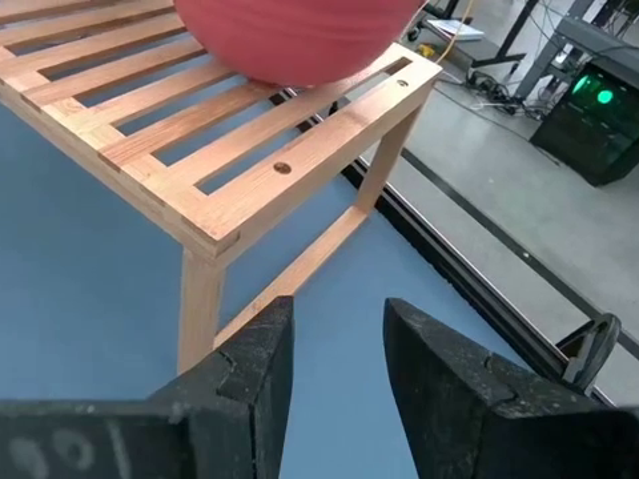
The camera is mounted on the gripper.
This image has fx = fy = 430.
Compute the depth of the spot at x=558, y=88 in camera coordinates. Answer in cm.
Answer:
287.1 centimetres
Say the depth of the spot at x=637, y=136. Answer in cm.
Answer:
229.2 centimetres
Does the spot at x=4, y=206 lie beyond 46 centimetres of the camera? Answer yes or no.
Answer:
No
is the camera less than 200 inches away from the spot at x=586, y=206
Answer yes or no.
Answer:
Yes
